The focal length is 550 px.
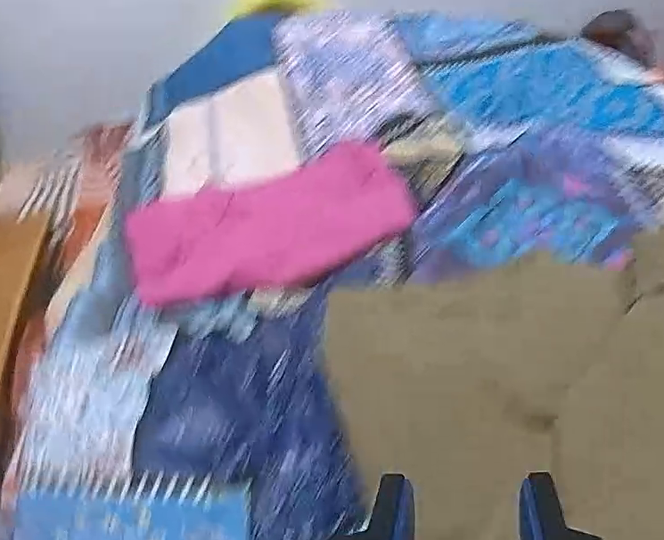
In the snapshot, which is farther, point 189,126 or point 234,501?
point 189,126

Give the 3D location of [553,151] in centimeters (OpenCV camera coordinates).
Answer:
(17.5, -10.1, 41.6)

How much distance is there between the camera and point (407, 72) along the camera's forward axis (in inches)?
27.20

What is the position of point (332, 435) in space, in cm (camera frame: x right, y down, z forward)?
(-0.2, 8.3, 27.2)

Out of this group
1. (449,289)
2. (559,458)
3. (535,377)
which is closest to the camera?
(559,458)

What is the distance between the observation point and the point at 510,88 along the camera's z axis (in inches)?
24.00

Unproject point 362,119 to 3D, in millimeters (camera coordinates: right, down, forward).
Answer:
(29, -174, 621)

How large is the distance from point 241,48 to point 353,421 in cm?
66.7

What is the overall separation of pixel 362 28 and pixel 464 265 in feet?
1.86

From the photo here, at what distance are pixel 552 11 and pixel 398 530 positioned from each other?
1.82 meters

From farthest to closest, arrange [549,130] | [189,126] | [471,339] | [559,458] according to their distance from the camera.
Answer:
1. [189,126]
2. [549,130]
3. [471,339]
4. [559,458]

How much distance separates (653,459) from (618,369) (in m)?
0.05

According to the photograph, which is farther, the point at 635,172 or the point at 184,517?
the point at 635,172

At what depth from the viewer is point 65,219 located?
835mm

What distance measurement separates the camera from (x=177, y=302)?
46.7cm

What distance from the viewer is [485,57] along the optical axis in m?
0.69

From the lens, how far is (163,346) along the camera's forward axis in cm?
40.2

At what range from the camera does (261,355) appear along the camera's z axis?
0.38 metres

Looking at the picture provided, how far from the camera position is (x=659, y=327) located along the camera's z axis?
22.5cm

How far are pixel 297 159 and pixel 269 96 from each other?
0.12 meters

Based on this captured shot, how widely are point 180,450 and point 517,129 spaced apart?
37.3 cm

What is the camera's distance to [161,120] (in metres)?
0.72

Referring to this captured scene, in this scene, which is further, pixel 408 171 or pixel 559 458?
pixel 408 171
